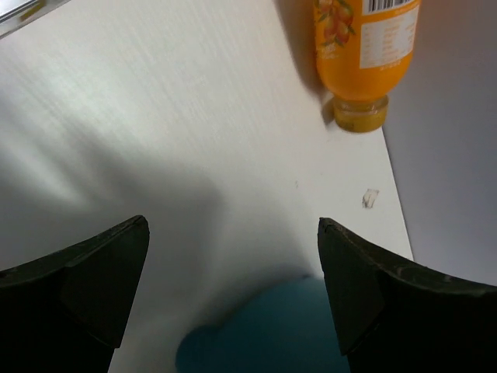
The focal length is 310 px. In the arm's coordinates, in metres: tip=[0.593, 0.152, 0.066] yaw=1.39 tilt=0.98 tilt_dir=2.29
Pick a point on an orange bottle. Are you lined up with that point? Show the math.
Orange bottle: at (365, 36)
Spot straight below the gripper: (183, 207)
Error right in the picture: about 0.085 m
Error up in the picture: about 0.098 m
Picture right, in the arm's axes = (cos(yaw), sin(yaw)) = (cos(1.39), sin(1.39)) = (0.180, 0.984)
Picture up, in the arm's axes = (-sin(yaw), cos(yaw)) = (-0.984, 0.180)
Move = error right * picture right + error up * picture up = 0.085 * (0.180, 0.984) + 0.098 * (-0.984, 0.180) = (-0.081, 0.101) m
New position = tip + move = (0.593, 0.152) + (-0.081, 0.101) = (0.512, 0.253) m
Length of the move = sqrt((-0.081)^2 + 0.101^2) = 0.129 m
Lined up (within 0.02 m)? 0.129 >= 0.02, so no
